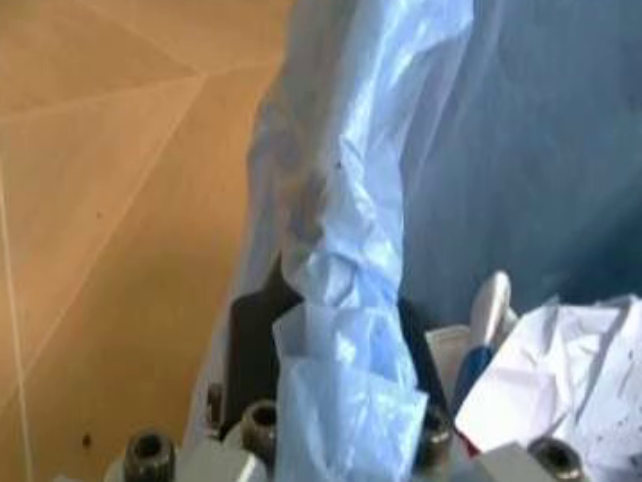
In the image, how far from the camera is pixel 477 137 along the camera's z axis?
194 millimetres

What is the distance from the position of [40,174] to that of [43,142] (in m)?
0.029

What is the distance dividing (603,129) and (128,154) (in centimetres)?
44.0

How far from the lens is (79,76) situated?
1.857 ft

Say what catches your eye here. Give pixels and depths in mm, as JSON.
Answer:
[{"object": "white wad", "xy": [583, 387], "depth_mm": 189}]

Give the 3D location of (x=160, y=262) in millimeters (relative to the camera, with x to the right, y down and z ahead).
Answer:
(-141, 14, 498)

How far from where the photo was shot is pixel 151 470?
89 mm

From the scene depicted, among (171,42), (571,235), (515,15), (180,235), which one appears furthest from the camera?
(171,42)

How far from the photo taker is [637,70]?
0.606 feet

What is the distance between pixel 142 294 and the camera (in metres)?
0.483

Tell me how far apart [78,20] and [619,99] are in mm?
553

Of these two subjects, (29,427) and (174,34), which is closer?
(29,427)

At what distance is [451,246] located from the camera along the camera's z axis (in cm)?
21.5

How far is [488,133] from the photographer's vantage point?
19.4 centimetres

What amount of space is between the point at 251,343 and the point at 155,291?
1.297ft

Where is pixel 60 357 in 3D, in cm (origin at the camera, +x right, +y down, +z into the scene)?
(-21.0, 7.0, 44.5)

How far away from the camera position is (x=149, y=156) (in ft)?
1.781

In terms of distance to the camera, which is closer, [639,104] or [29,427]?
[639,104]
